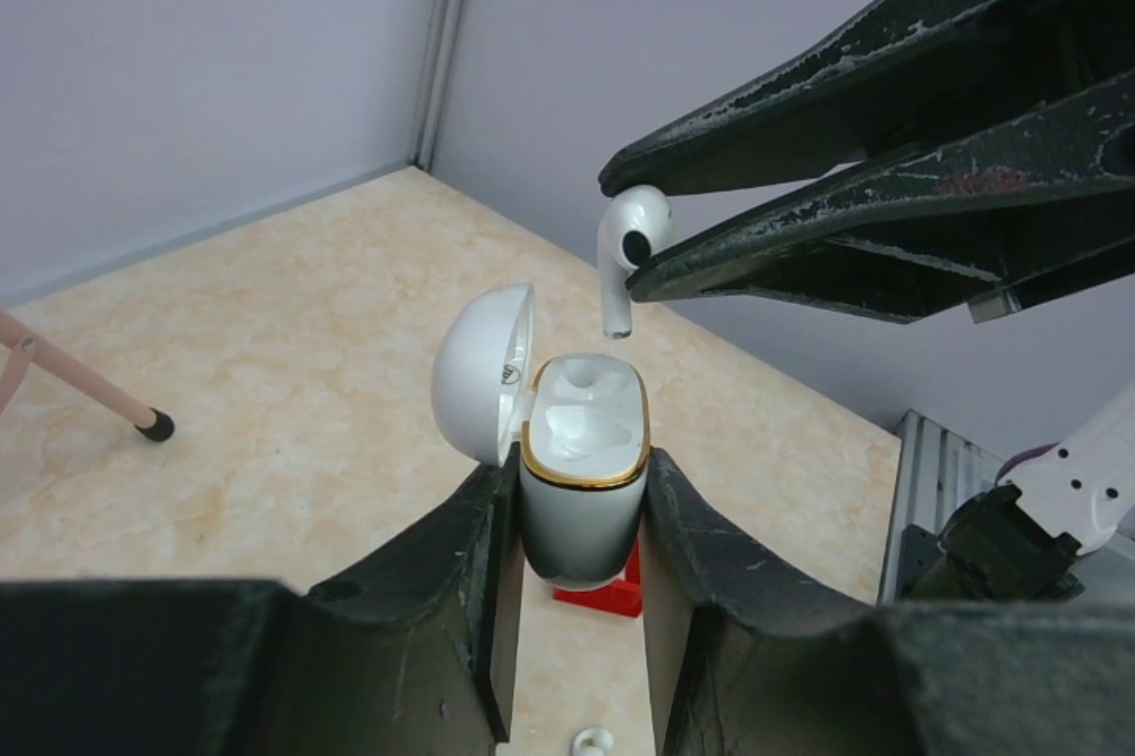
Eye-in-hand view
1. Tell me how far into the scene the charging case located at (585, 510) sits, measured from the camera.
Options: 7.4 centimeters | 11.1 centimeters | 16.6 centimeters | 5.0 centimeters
11.1 centimeters
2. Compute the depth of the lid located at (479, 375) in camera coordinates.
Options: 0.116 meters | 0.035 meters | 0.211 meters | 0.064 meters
0.116 meters
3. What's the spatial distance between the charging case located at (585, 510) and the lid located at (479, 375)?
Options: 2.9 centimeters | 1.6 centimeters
2.9 centimeters
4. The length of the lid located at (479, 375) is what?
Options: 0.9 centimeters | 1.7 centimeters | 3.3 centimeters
3.3 centimeters
